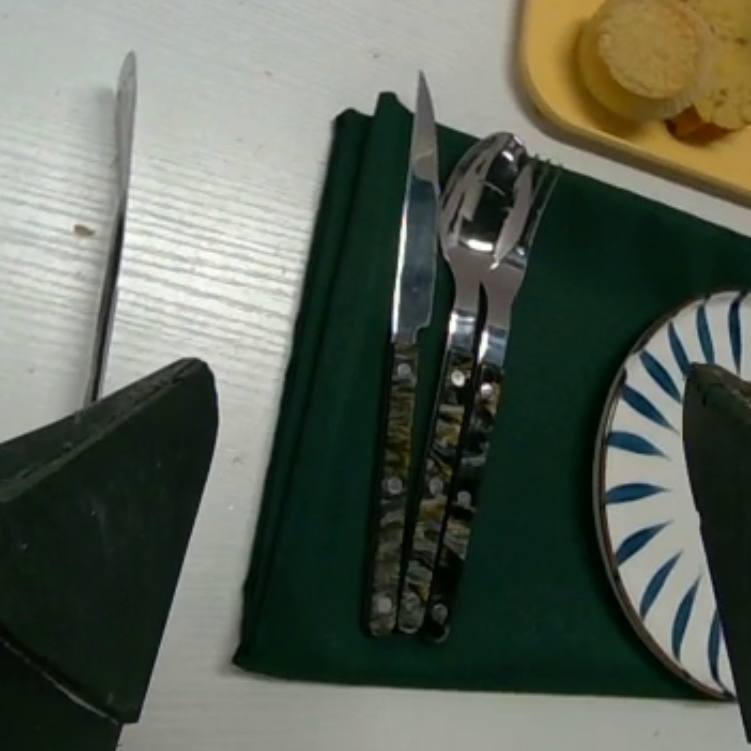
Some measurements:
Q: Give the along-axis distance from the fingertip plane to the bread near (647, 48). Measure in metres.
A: 0.269 metres
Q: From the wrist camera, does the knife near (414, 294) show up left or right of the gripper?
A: left
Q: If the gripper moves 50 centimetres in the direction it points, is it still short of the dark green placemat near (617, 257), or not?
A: nope
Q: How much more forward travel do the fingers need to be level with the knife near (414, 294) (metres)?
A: 0.141 metres
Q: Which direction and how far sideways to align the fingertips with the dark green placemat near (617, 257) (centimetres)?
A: 7.4 centimetres to the right
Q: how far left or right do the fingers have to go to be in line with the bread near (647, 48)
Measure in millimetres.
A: 87 millimetres to the right
